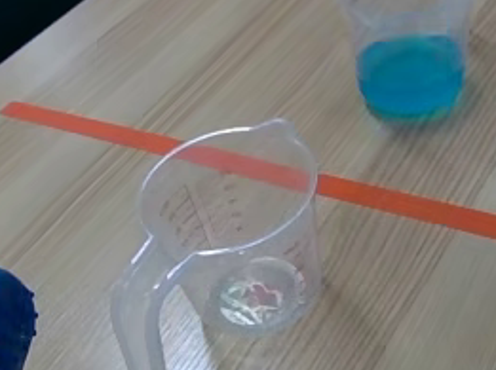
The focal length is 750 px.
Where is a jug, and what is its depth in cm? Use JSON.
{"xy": [228, 198], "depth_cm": 43.1}
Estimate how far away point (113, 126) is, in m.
0.59
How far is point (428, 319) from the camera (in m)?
0.40
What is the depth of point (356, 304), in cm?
42.0
